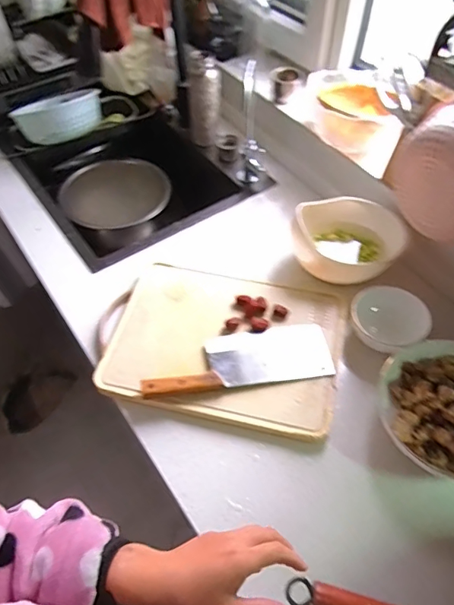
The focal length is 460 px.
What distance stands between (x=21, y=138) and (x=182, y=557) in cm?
105.5

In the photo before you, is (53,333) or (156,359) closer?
(156,359)

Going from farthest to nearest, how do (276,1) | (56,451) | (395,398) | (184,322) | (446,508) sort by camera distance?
(56,451) > (276,1) > (184,322) > (395,398) > (446,508)

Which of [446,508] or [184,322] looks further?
[184,322]

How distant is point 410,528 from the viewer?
0.602m

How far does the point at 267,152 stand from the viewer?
1.009 m

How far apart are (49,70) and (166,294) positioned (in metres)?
0.835

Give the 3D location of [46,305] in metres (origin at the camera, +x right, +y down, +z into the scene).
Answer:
(-0.624, 0.014, 1.586)

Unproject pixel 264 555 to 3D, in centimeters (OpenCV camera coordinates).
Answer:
(3.2, 21.5, 37.7)

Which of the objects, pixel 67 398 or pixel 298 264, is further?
pixel 67 398

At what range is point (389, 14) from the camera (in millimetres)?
1046

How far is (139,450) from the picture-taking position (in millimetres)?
1568

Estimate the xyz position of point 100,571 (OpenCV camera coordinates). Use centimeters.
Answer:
(-10.1, 21.4, 34.9)

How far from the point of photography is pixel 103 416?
61.39 inches

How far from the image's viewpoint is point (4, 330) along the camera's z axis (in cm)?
160.6

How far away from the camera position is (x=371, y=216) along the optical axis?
2.886ft

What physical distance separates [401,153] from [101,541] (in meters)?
0.718

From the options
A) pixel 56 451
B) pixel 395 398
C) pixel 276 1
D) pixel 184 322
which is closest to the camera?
pixel 395 398

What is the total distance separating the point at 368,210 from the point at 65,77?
2.901 feet

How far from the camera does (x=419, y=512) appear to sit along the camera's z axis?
0.616 meters

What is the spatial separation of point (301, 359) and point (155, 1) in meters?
0.764

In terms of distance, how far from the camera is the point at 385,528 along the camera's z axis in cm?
60.2

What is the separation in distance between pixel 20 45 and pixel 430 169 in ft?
4.014
